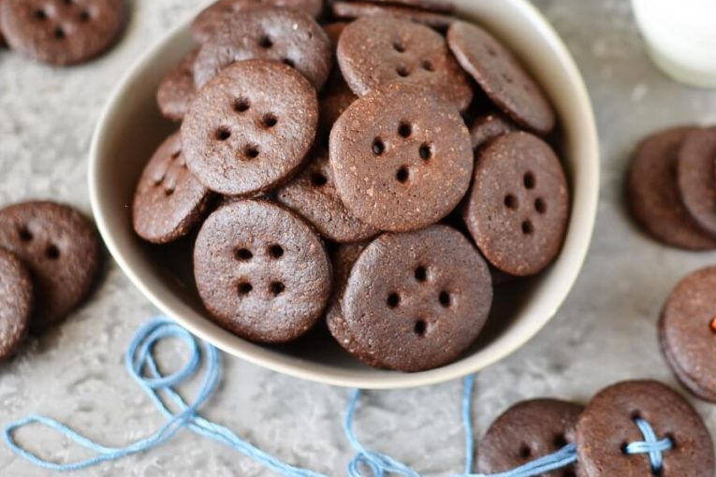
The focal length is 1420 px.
What distance is the bowl rim located at (387,380) from the camera at? Tell me briefly. It's about 43.8 centimetres away.
What distance is the white ceramic bowl located at (315,348) from the camera at? Tell me briefly. It's about 46.3 centimetres away.
What distance is the bowl of cookies located at (354,170) from the camera at? Tell me briefly. It's about 43.4 centimetres away.
What distance is the spot at (246,297) from the camera at? Tell me briefly. It's about 44.8 centimetres away.
What distance is the spot at (291,169) from the camera at? Tell me briefly. It's about 43.9 centimetres away.
